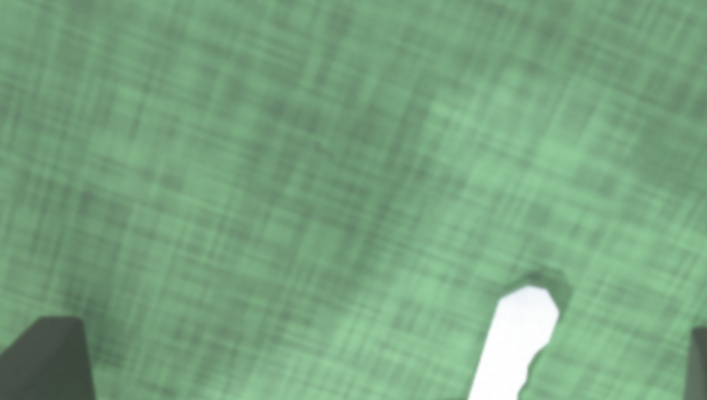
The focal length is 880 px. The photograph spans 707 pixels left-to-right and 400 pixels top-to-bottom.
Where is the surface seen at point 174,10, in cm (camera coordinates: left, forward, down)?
(2.1, 11.1, -2.3)

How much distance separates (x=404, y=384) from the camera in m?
0.132

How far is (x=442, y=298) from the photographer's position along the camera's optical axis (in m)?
0.124

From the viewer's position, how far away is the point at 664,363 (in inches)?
4.86

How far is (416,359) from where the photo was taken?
5.10 inches

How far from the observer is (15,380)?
116 mm

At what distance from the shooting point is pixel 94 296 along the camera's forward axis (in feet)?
0.434

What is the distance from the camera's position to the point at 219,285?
129 mm

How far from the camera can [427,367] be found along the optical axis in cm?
13.0

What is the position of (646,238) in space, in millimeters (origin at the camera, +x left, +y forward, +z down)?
(-39, 115, 5)

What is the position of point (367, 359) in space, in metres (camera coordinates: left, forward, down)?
(-0.003, 0.131, 0.023)

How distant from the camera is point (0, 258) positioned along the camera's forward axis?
0.432ft
